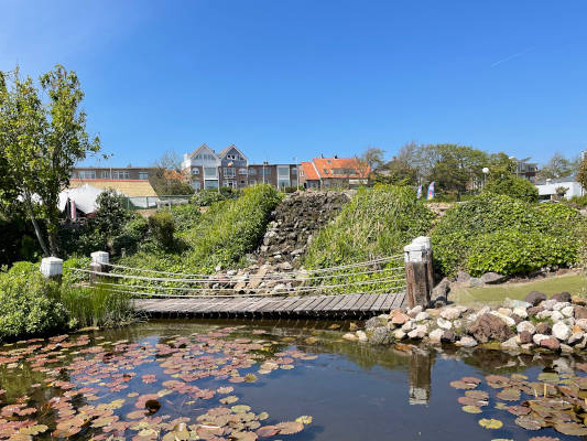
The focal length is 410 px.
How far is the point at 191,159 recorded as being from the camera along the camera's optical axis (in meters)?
64.6

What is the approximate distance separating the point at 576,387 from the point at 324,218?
36.7 ft

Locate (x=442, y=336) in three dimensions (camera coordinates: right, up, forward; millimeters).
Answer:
(2403, -1881, 6764)

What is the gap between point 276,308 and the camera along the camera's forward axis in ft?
29.8

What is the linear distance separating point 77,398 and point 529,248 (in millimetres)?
8942

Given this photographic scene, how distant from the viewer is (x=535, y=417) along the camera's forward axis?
13.1ft

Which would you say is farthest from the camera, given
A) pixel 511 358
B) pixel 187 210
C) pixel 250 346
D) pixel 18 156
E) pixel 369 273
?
pixel 187 210

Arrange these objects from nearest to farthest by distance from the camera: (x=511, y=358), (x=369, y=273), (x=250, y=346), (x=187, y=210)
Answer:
(x=511, y=358) → (x=250, y=346) → (x=369, y=273) → (x=187, y=210)

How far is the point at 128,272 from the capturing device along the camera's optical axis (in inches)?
537

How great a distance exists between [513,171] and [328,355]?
145ft

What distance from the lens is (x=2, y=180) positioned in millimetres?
14709

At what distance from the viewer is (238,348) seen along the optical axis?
22.5ft

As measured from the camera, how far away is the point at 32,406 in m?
4.73

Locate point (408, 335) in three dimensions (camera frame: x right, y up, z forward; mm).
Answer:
(1946, -1958, 7097)

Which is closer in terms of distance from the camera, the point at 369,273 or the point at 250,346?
the point at 250,346

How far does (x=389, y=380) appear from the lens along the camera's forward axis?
535 centimetres

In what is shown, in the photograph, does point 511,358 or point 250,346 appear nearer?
point 511,358

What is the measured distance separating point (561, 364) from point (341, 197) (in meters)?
11.4

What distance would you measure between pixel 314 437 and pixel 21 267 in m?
12.5

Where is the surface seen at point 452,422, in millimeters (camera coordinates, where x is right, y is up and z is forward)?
(1568, -2000, 4138)

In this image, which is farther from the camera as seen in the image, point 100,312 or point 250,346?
point 100,312

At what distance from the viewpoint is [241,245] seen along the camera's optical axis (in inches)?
568

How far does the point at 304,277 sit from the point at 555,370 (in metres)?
6.80
